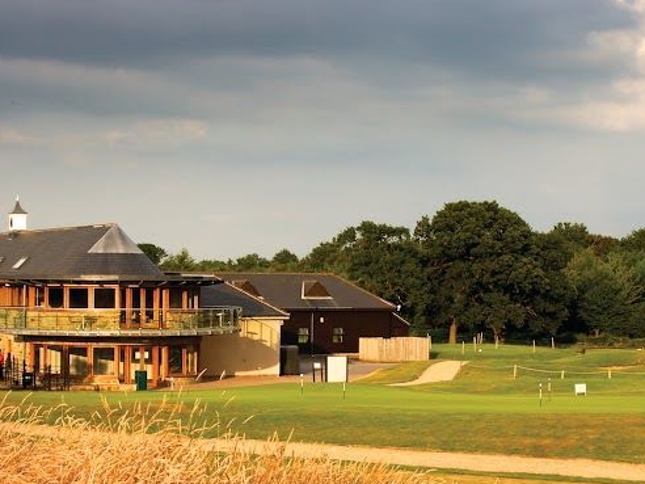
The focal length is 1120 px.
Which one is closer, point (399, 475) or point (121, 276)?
point (399, 475)

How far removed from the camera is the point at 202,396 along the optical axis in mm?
37694

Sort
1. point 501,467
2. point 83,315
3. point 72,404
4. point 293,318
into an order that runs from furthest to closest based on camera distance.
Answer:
point 293,318, point 83,315, point 72,404, point 501,467

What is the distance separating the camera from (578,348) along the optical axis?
236 feet

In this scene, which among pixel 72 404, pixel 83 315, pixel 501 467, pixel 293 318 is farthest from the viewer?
pixel 293 318

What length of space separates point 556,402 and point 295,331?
33.8 metres

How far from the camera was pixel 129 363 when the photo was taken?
48.0 m

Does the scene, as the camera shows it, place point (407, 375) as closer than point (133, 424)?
No

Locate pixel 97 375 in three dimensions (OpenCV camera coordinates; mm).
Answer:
(-9593, 5736, 48175)

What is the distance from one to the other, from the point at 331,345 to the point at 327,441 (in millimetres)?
42079

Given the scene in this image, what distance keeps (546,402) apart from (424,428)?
9526 millimetres

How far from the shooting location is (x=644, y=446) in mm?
25184

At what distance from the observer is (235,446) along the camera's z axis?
11.1 meters

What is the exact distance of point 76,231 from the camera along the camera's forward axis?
52816 millimetres

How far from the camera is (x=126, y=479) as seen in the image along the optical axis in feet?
29.5

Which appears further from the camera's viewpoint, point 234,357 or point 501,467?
point 234,357

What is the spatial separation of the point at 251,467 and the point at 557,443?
16014 mm

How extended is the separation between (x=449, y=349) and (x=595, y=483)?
5032 cm

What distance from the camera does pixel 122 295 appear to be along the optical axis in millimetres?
48670

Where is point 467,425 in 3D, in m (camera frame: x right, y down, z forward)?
(3.60, 4.57, 27.63)

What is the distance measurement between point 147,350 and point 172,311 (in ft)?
6.64

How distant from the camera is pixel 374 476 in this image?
11274 millimetres

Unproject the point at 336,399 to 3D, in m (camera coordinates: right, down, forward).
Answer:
(0.45, 5.12, 36.28)
